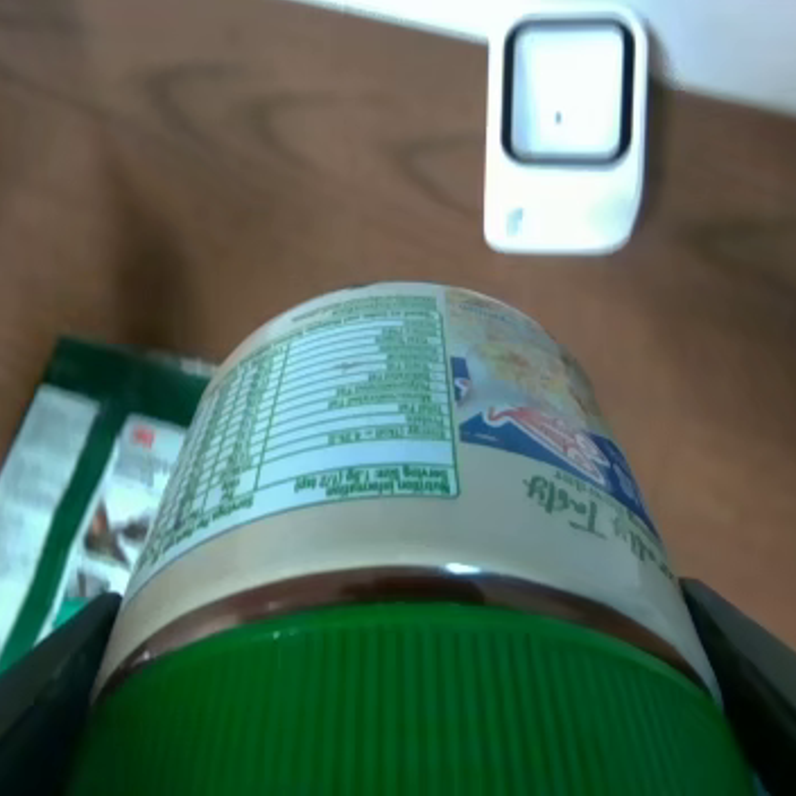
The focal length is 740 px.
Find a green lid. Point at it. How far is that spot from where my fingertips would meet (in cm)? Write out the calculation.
Where the fingertips would meet: at (387, 655), depth ~ 9.5 cm
Green lid: at (374, 697), depth ~ 5.5 cm
Ahead = object depth - fingertip depth = 5.5 - 9.5 = -4.0 cm
Right of the fingertips ~ -0.1 cm
Down from the fingertips ~ -1.1 cm
Straight-line distance = sqrt(ahead**2 + right**2 + down**2) = sqrt((-4.0)**2 + (-0.1)**2 + (-1.1)**2) = 4.1 cm
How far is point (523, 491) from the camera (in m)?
0.073
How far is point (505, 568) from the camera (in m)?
0.065
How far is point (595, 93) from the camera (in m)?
0.422
